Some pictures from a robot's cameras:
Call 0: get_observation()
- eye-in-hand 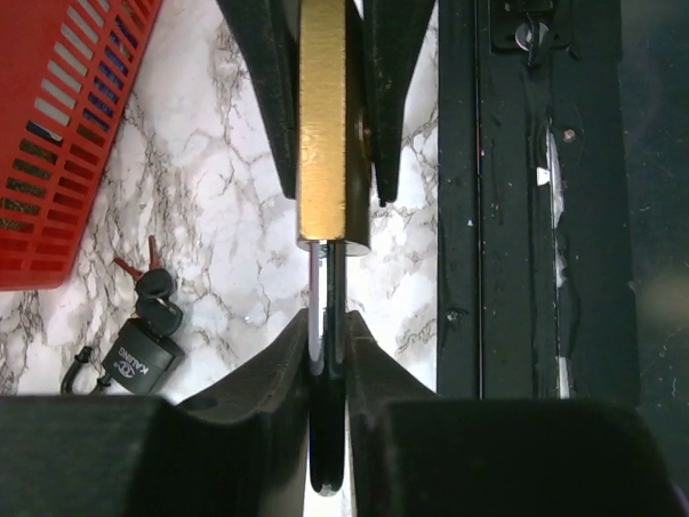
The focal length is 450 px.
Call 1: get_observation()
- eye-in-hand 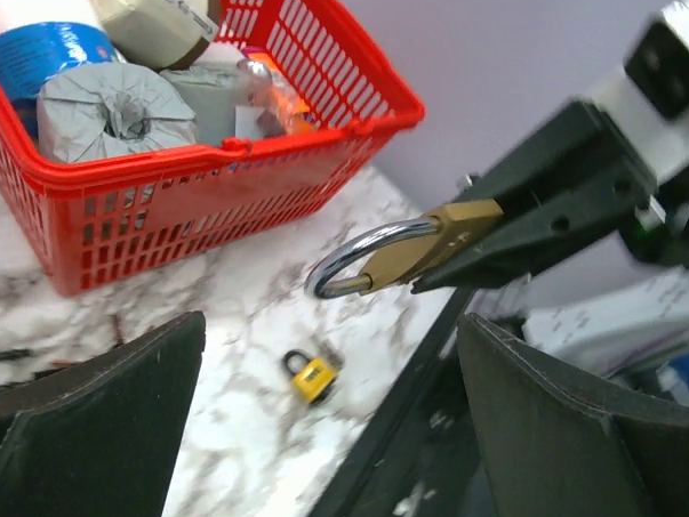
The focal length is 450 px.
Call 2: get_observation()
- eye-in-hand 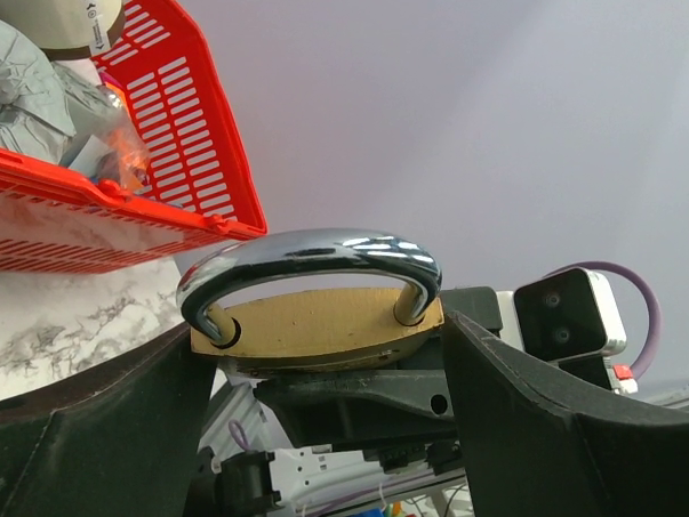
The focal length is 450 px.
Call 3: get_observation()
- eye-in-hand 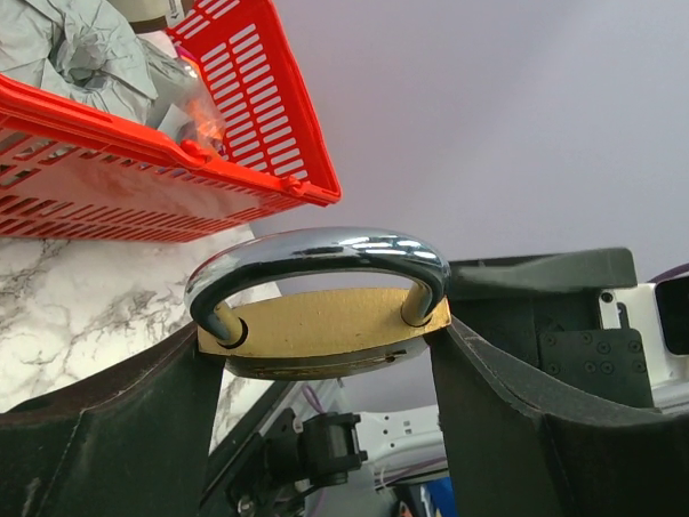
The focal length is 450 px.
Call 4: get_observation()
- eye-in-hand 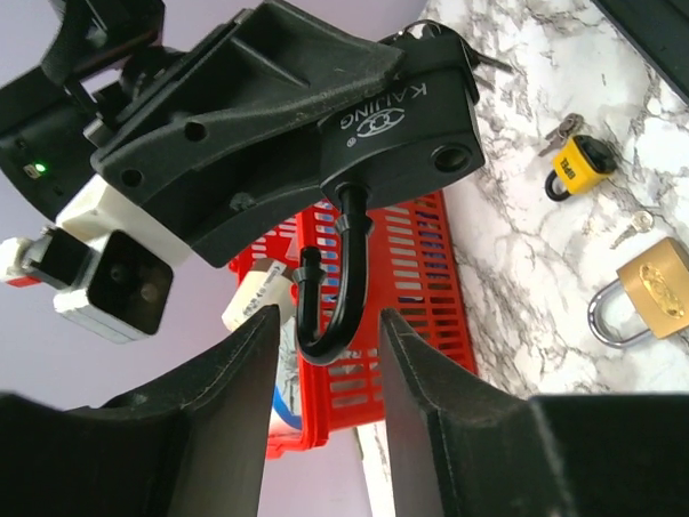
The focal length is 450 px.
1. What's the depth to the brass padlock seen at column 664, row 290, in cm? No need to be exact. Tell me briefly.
It's about 34 cm away.
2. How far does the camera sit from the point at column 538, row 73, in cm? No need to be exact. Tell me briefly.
Depth: 49 cm.
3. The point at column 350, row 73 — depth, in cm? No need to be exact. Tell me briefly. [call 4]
15 cm or so.
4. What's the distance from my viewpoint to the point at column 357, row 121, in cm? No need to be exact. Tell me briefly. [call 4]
Depth: 15 cm.
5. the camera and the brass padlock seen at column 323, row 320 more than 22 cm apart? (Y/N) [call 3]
N.
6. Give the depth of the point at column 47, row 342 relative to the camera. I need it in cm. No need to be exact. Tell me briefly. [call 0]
Close to 41 cm.
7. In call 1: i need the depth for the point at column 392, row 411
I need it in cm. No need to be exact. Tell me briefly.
It's about 59 cm away.
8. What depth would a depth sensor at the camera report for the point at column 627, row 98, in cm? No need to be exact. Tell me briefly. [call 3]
67 cm, roughly.
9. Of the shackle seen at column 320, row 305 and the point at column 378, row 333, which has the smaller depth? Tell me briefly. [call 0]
It looks like the shackle seen at column 320, row 305 is nearer.
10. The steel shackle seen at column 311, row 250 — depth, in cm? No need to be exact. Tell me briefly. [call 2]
Depth: 8 cm.
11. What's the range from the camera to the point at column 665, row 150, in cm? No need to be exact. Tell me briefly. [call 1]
It's about 22 cm away.
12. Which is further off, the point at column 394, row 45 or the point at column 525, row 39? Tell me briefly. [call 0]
The point at column 525, row 39 is further.
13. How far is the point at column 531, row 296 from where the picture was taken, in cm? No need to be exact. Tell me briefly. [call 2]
It's about 22 cm away.
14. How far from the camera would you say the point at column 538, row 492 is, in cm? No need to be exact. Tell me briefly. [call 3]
I'd estimate 6 cm.
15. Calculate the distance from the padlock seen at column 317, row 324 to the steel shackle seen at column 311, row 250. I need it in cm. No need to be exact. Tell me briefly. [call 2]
Looks like 4 cm.
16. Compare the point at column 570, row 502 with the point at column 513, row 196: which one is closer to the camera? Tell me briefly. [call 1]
the point at column 570, row 502
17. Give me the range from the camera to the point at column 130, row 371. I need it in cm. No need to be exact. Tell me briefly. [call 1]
It's 10 cm away.
